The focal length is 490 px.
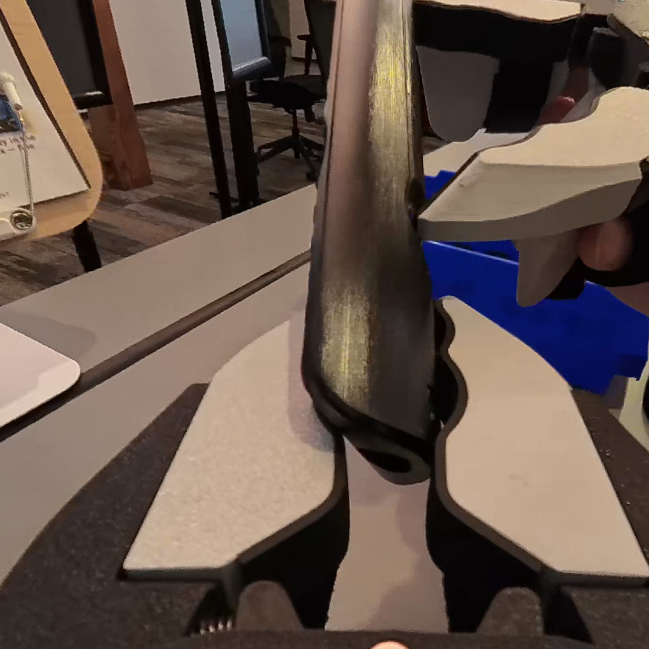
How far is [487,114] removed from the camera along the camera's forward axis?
0.683 ft

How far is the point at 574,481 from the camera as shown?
0.070 metres

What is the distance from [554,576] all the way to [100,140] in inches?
130.76

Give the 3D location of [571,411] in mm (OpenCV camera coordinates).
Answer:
(46, 16, 83)

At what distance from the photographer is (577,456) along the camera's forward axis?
0.074 m

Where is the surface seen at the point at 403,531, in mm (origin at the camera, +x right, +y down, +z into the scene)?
(50, 125, 284)

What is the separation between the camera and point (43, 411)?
1.292ft

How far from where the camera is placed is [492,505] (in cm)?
6.8

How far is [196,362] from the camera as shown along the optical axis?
17.20 inches

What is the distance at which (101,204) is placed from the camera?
2.850 m

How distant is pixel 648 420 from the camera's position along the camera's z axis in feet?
1.152

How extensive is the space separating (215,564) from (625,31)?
0.195 m

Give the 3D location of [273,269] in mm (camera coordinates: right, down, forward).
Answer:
(-53, -62, 583)

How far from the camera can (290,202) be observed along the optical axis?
30.84 inches
